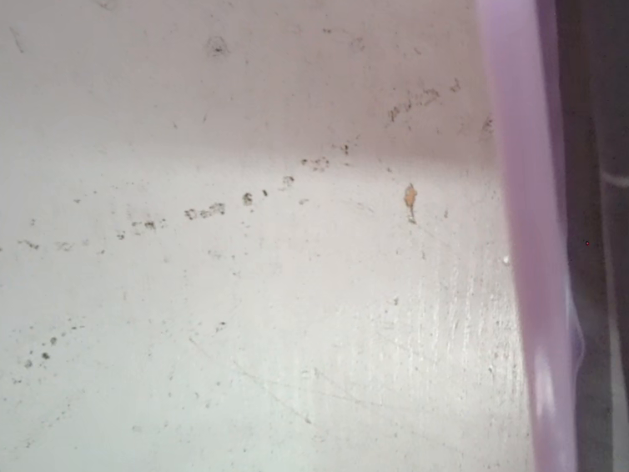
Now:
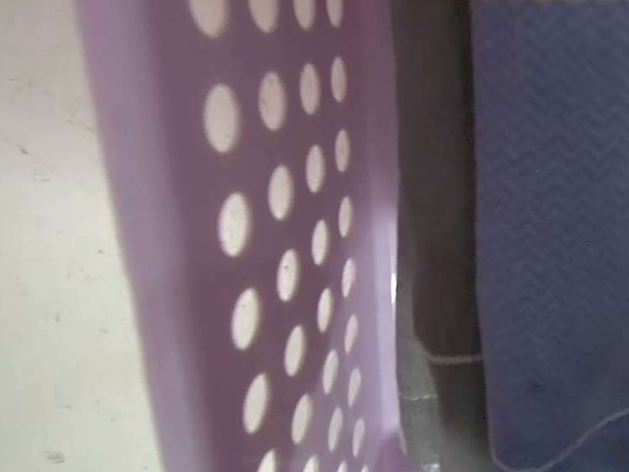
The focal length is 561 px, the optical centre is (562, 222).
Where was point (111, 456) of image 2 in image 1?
out of view
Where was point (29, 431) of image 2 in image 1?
out of view
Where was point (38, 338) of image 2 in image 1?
out of view
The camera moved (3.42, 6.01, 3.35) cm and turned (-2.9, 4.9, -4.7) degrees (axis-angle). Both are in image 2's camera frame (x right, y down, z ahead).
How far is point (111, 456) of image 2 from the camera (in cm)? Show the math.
In image 1: out of view, so can't triangulate
Depth by eye: about 17.2 cm
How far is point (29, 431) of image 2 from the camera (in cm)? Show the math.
In image 1: out of view, so can't triangulate
Depth by eye: about 16.7 cm
